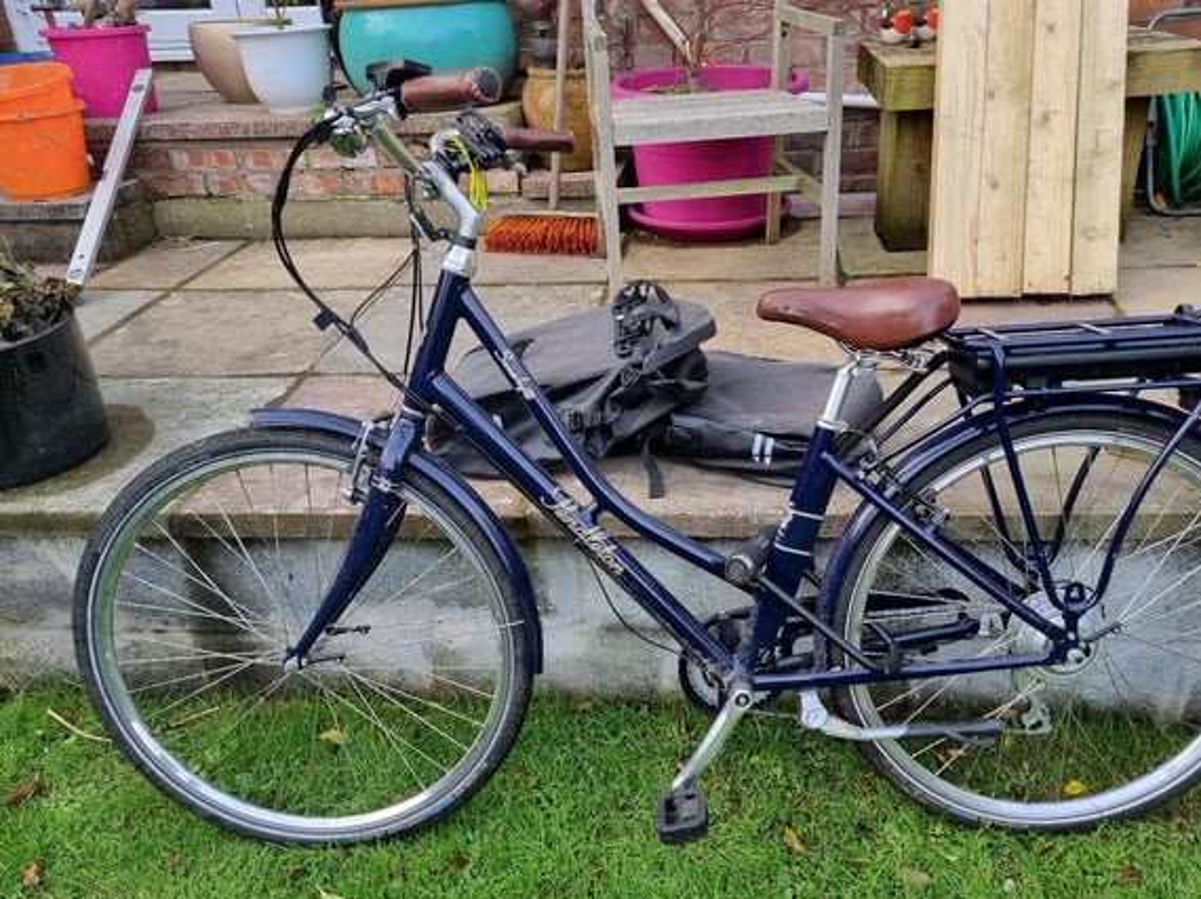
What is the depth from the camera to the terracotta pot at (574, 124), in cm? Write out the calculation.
Edge pixels: (552, 69), (564, 171)
Actual size across the line of sight ≈ 37.4 cm
Size in the image = √((564 - 552)² + (171 - 69)²) = 103 px
Focal length ≈ 1110 px
Depth = focal length · actual size / size in the image = 1110 · 37.4 / 103 = 403.0 cm
